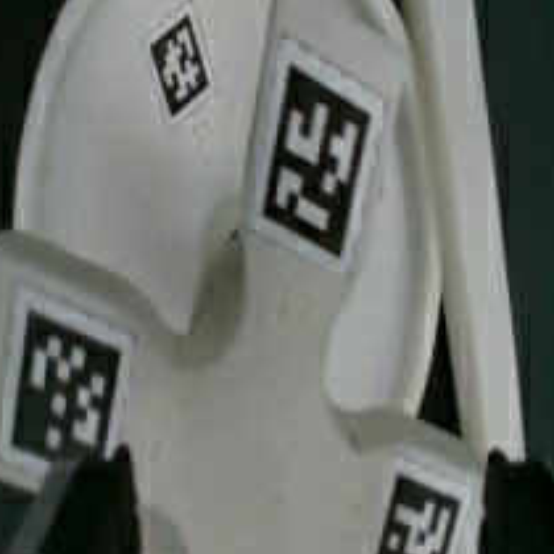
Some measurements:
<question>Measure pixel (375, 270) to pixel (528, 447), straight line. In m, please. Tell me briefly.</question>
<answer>Roughly 0.122 meters.</answer>
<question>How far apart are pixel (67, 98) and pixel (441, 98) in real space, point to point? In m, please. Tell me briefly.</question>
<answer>It comes to 0.170 meters.</answer>
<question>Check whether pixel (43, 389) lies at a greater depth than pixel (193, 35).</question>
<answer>Nope</answer>
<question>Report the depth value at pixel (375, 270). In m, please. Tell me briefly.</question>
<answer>0.224 meters.</answer>
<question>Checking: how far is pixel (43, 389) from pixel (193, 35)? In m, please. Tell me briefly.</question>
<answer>It's about 0.130 meters.</answer>
